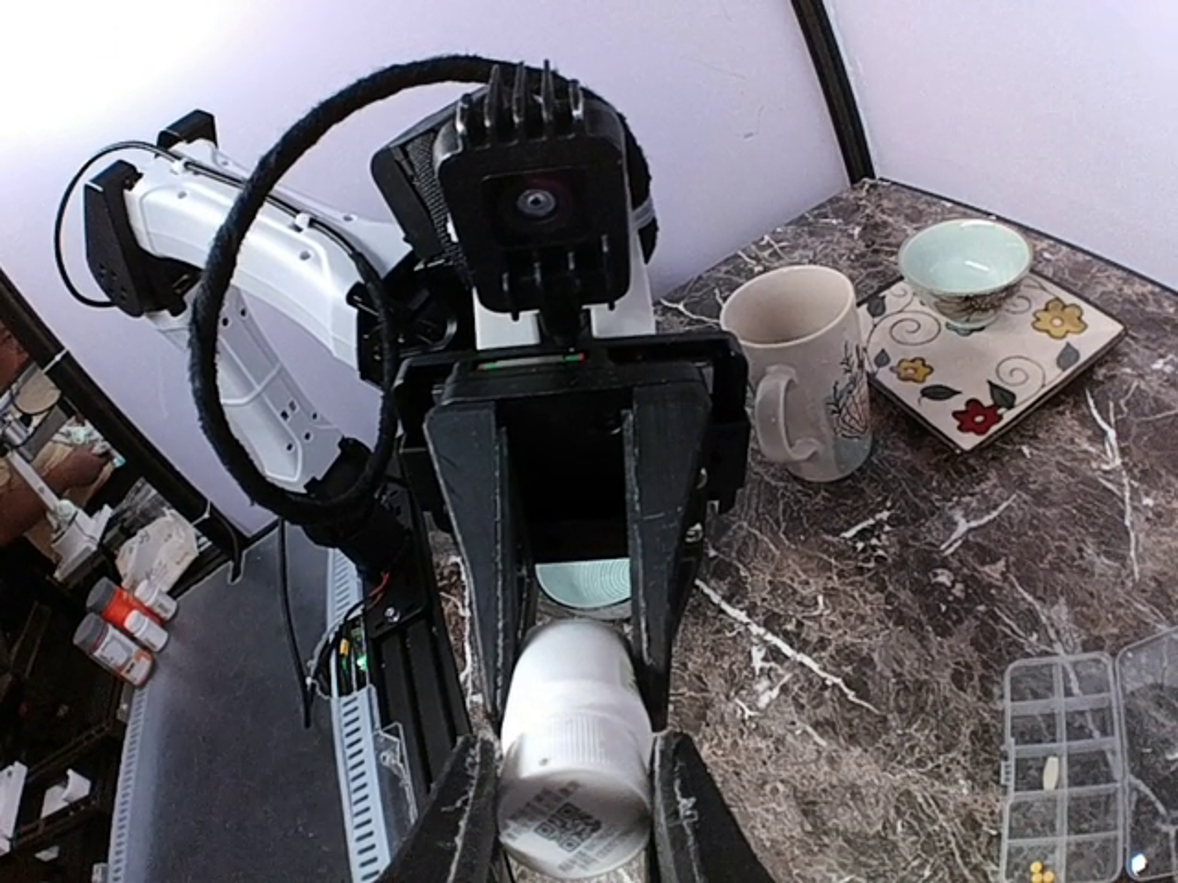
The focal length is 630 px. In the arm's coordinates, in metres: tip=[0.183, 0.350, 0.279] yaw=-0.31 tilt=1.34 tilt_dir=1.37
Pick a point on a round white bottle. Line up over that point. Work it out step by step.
Round white bottle: at (575, 780)
Where the gripper would land: (574, 763)
Offset right in the image ≈ 0.006 m
Offset up in the image ≈ -0.008 m
Image right, in the arm's axes = (cos(yaw), sin(yaw)) = (cos(-0.31), sin(-0.31)) = (0.952, -0.305)
Image up, in the arm's axes = (-sin(yaw), cos(yaw)) = (0.305, 0.952)
Move = offset right × image right + offset up × image up = 0.006 × (0.952, -0.305) + (-0.008) × (0.305, 0.952) = (0.003, -0.009) m
Goal = tip + move = (0.183, 0.350) + (0.003, -0.009) = (0.186, 0.341) m
Length of the move = √(0.003² + (-0.009)²) = 0.009 m
Lined up before moving (within 0.02 m)? 0.009 < 0.02, so yes
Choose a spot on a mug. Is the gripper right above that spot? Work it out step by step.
Mug: at (792, 317)
Where the gripper would land: (574, 763)
Offset right in the image ≈ 0.094 m
Offset up in the image ≈ 0.344 m
Image right, in the arm's axes = (cos(yaw), sin(yaw)) = (cos(-0.31), sin(-0.31)) = (0.952, -0.305)
Image up, in the arm's axes = (-sin(yaw), cos(yaw)) = (0.305, 0.952)
Move = offset right × image right + offset up × image up = 0.094 × (0.952, -0.305) + 0.344 × (0.305, 0.952) = (0.194, 0.299) m
Goal = tip + move = (0.183, 0.350) + (0.194, 0.299) = (0.377, 0.649) m
Length of the move = √(0.194² + 0.299²) = 0.356 m
Lined up (within 0.02 m)? 0.356 ≥ 0.02, so no
